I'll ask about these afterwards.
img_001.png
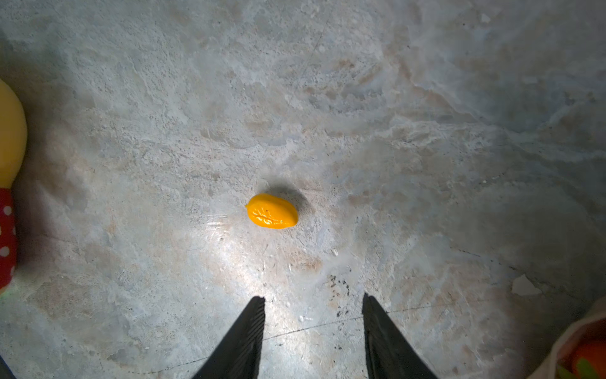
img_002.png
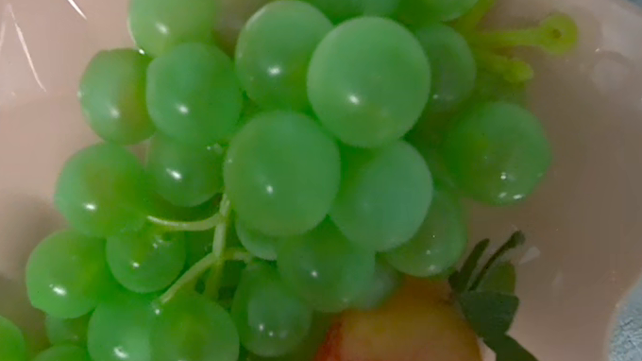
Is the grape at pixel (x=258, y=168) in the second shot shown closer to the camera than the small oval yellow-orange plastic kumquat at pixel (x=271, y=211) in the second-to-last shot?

Yep.

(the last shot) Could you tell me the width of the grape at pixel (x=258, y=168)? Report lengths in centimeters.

1.8

